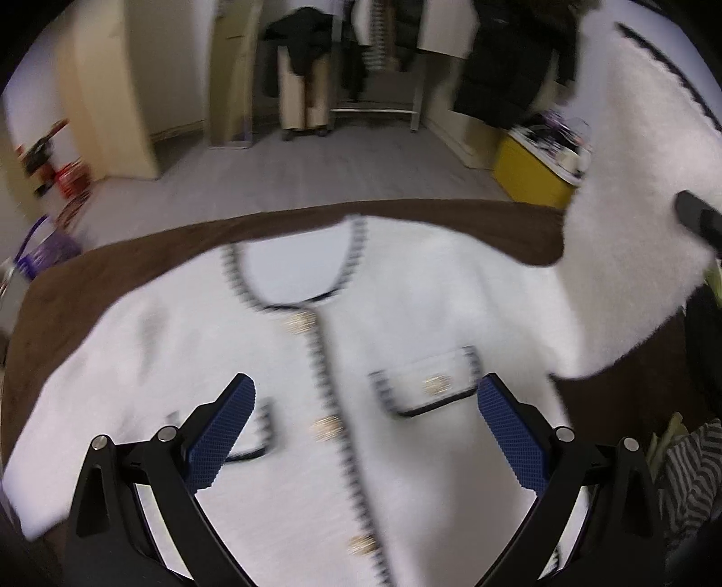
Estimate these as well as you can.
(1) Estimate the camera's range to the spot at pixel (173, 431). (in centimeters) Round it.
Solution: 6
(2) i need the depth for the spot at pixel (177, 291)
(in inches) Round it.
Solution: 11
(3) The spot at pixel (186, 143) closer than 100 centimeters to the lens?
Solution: no
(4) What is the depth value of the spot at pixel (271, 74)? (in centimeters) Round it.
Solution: 109
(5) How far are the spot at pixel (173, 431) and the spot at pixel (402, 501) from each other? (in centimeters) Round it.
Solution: 21
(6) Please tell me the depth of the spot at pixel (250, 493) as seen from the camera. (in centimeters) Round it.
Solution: 18
